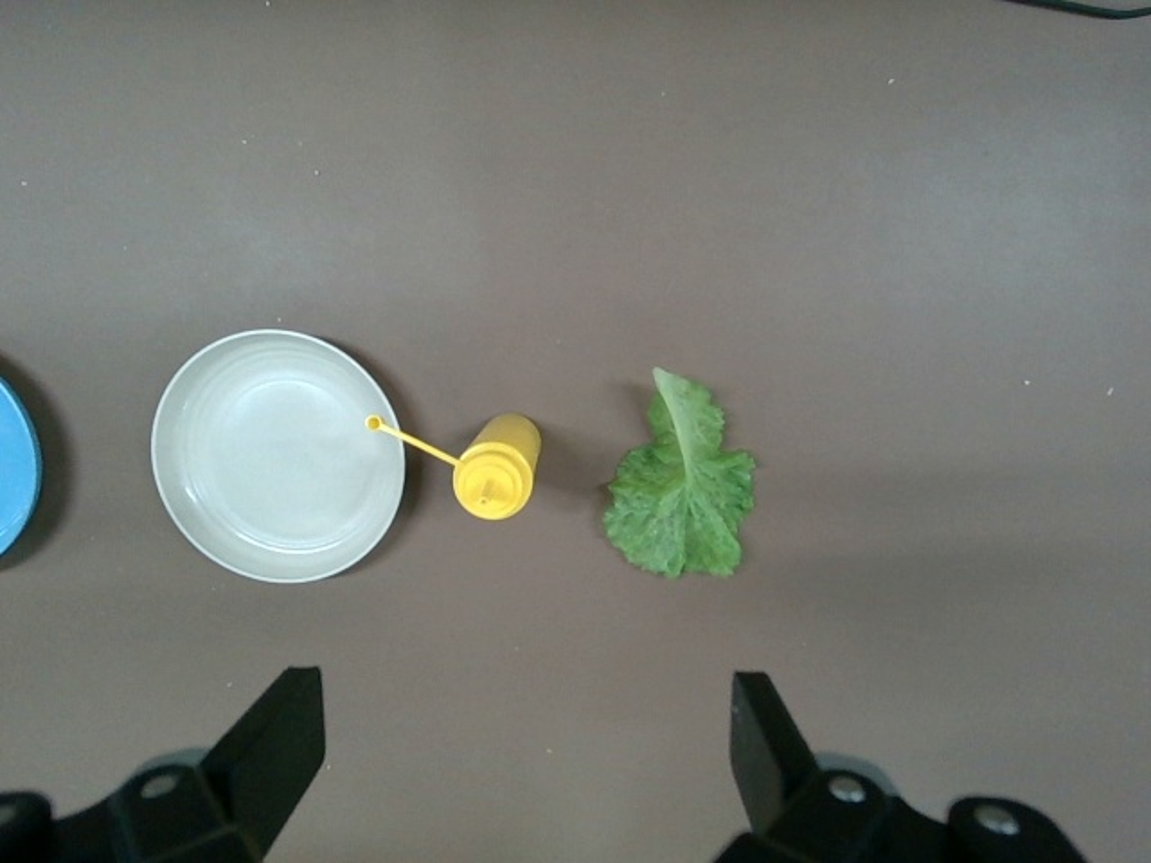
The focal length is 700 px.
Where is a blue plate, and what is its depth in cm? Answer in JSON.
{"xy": [22, 468], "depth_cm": 54.9}
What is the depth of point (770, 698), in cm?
13.4
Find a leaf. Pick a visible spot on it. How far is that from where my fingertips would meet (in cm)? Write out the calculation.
Where the fingertips would meet: at (534, 687), depth ~ 16.4 cm
Leaf: at (680, 489), depth ~ 52.9 cm
Ahead = object depth - fingertip depth = 52.9 - 16.4 = 36.5 cm
Right of the fingertips ~ 8.7 cm
Down from the fingertips ~ -1.8 cm
Straight-line distance = sqrt(ahead**2 + right**2 + down**2) = sqrt(36.5**2 + 8.7**2 + (-1.8)**2) = 37.6 cm
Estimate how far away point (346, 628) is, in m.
0.58
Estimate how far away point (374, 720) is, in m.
0.59
